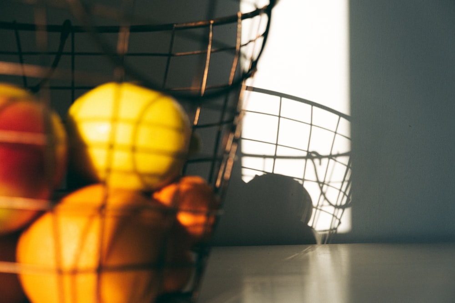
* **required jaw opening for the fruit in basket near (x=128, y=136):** 6.6 centimetres
